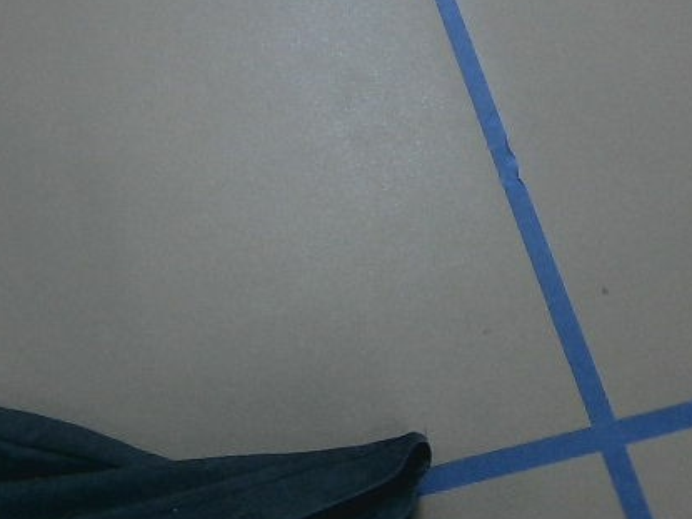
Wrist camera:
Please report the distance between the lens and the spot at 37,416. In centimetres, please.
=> It's roughly 31.8 centimeters from the lens.
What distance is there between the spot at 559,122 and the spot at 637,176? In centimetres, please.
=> About 4.2 centimeters apart.
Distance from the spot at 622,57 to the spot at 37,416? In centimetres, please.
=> About 31.5 centimeters apart.
